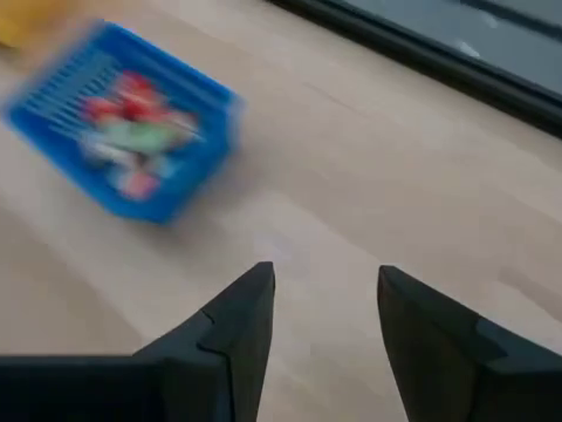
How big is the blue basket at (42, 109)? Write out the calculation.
Actual size ≈ 11.1 cm
Edge pixels: (73, 179), (179, 60)
Apparent size = √((179 - 73)² + (179 - 60)²) = 159 px
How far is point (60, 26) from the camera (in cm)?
38.8
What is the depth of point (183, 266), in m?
0.275
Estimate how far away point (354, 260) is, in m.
0.262
